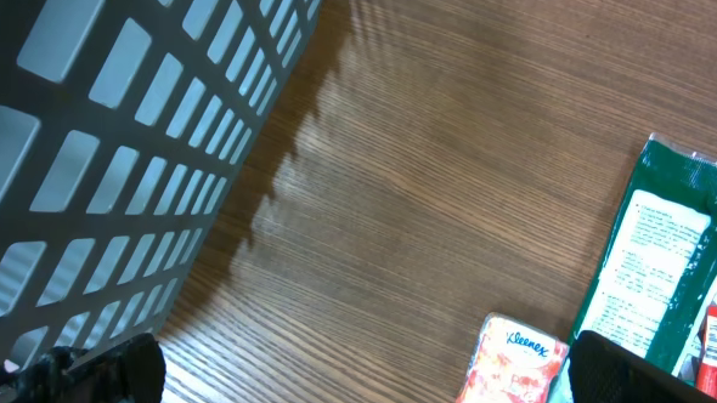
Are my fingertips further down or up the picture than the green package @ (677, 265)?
The fingertips are further down in the picture.
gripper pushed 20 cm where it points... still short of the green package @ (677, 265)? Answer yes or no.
no
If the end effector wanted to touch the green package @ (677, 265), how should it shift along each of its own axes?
Go 218 mm right, 81 mm down and 163 mm forward.
